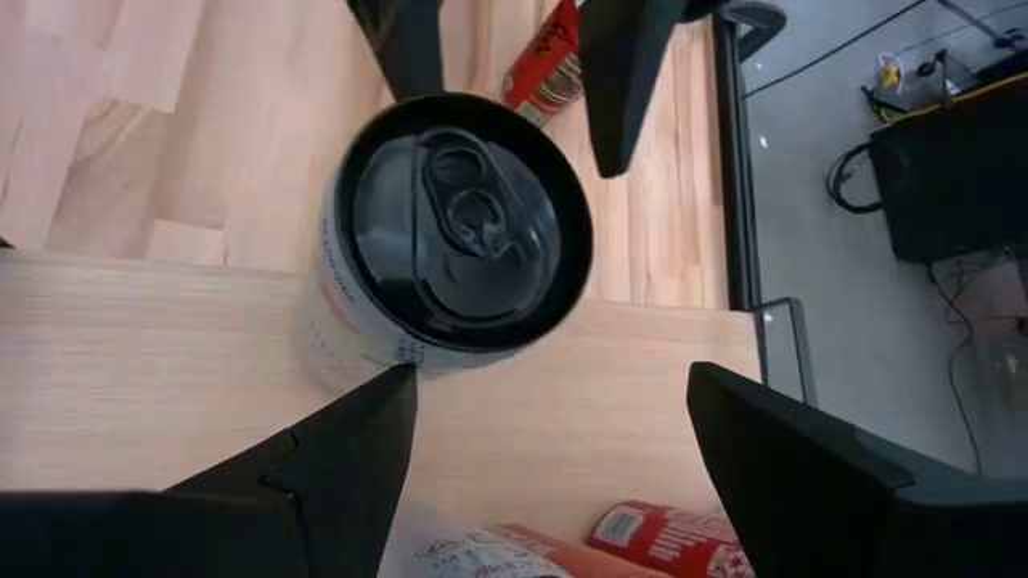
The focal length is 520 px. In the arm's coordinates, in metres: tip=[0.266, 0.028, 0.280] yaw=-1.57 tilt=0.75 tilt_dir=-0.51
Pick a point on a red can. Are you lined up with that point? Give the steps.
Red can: pixel (543, 77)
Where the gripper would land if lowered straight down: (398, 414)
Error right in the picture ≈ 0.121 m
Error up in the picture ≈ 0.278 m
Picture right, in the arm's axes = (cos(yaw), sin(yaw)) = (cos(-1.57), sin(-1.57)) = (0.001, -1.000)
Picture up, in the arm's axes = (-sin(yaw), cos(yaw)) = (1.000, 0.001)
Move = error right × picture right + error up × picture up = 0.121 × (0.001, -1.000) + 0.278 × (1.000, 0.001) = (0.278, -0.121) m
New position = tip + move = (0.266, 0.028) + (0.278, -0.121) = (0.544, -0.093) m
Distance to move = √(0.278² + (-0.121)²) = 0.303 m
Lined up (within 0.02 m)? 0.303 ≥ 0.02, so no
